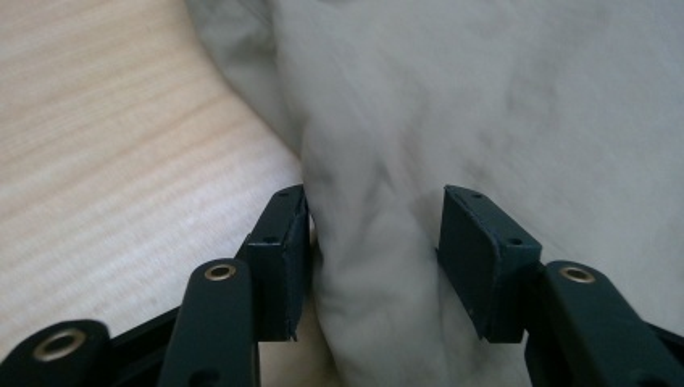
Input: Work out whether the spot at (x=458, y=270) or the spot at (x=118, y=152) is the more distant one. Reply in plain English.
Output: That's the spot at (x=118, y=152).
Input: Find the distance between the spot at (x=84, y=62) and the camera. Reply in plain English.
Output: About 137 mm from the camera.
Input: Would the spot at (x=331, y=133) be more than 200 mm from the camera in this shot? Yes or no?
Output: no
